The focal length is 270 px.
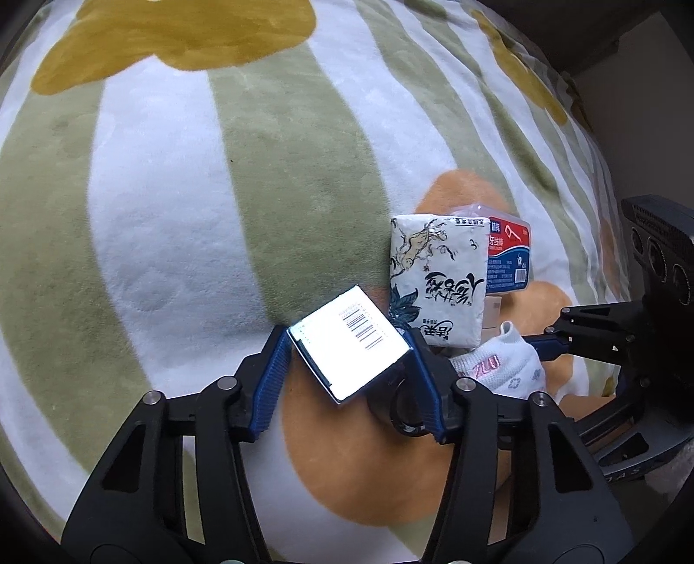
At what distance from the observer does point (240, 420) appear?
6.8cm

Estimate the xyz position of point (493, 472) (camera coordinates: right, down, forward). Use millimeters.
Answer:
(36, 47, 44)

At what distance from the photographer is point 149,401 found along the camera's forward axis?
0.215 ft

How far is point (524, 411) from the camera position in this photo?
0.065m

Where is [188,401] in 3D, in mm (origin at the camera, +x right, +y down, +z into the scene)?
(-55, 43, 73)

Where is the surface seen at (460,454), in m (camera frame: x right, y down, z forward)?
(0.029, 0.045, 0.052)

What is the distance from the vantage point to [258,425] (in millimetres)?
71

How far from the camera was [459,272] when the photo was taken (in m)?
0.120

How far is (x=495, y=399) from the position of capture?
0.069 metres

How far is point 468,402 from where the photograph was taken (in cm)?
6.9

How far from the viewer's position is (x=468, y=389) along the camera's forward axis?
0.245ft

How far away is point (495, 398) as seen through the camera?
0.226ft
